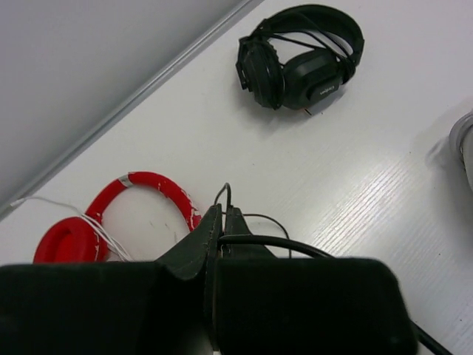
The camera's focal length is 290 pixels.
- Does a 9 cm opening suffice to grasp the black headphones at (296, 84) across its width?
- No
